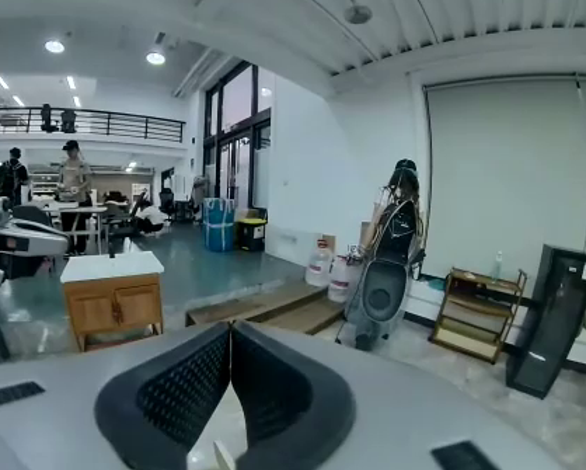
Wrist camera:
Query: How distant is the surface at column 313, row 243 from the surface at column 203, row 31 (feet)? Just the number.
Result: 8.9
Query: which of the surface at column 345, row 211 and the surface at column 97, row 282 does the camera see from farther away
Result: surface at column 345, row 211
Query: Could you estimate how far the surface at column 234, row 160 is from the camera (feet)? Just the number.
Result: 17.0
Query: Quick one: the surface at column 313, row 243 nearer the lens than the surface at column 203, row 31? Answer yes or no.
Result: No.
